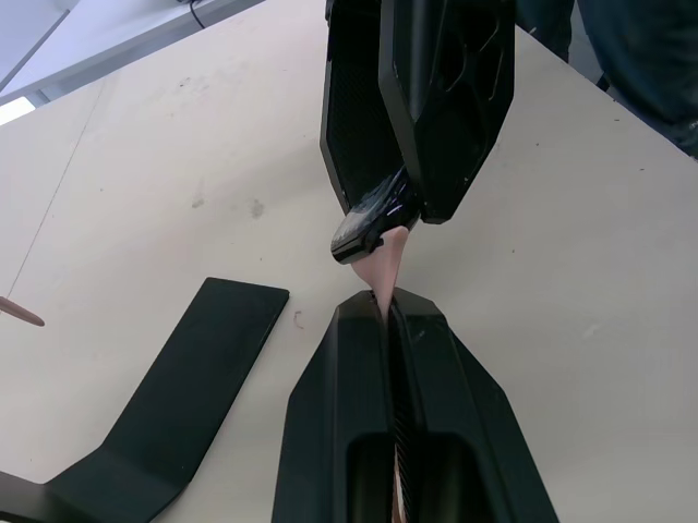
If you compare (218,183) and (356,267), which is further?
(218,183)

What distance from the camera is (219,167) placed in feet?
1.053

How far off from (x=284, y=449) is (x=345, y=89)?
10.0cm

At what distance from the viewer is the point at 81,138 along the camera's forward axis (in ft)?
1.552

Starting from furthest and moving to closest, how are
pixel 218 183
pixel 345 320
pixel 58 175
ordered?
pixel 58 175 → pixel 218 183 → pixel 345 320

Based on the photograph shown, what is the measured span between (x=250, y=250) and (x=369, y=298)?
168 millimetres

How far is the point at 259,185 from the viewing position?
28.6cm

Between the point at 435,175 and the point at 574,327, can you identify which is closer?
the point at 435,175

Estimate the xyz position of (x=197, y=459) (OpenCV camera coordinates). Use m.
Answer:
(-0.059, 0.079, 0.172)

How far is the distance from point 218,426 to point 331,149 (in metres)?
0.126

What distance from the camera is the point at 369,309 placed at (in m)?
0.082

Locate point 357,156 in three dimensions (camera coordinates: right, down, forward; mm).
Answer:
(3, -30, 122)

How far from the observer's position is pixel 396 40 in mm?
80

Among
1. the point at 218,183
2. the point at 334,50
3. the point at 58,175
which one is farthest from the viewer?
the point at 58,175

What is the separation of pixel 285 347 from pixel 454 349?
0.137 meters

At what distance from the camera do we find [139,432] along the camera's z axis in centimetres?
18.7

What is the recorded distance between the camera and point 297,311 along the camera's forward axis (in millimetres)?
208

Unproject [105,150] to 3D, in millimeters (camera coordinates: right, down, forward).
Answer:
(-240, -112, 427)

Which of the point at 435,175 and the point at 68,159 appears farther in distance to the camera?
the point at 68,159

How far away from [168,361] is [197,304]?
3.3cm

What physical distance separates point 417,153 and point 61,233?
0.360 meters

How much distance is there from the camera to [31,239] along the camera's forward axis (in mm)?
359

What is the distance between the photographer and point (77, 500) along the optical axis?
16.8 cm
